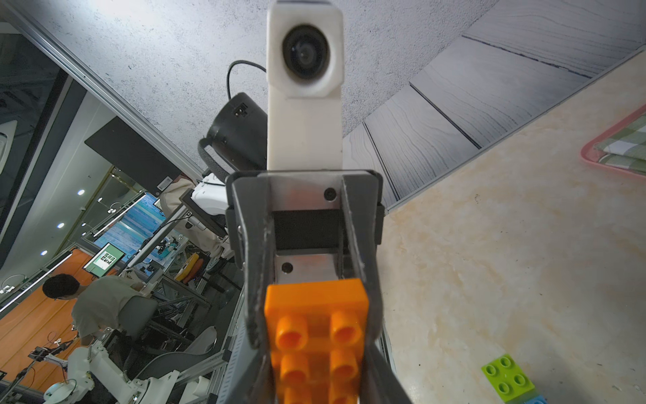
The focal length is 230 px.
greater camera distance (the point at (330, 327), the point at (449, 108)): the point at (449, 108)
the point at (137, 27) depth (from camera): 19.2 inches
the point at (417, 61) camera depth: 21.2 inches
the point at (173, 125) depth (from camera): 23.8 inches
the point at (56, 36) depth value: 19.7 inches
